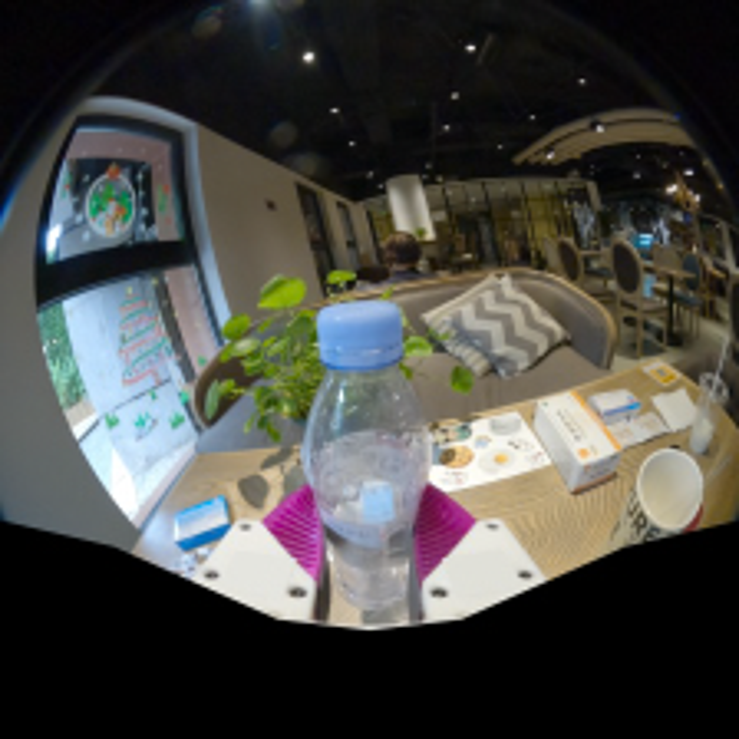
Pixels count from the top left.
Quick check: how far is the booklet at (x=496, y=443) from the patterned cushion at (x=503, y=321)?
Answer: 0.802 meters
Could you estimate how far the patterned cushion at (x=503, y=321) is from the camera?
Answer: 1.066 meters
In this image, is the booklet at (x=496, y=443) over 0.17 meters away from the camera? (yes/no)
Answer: yes
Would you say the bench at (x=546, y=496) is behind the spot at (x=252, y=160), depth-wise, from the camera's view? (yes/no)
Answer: no
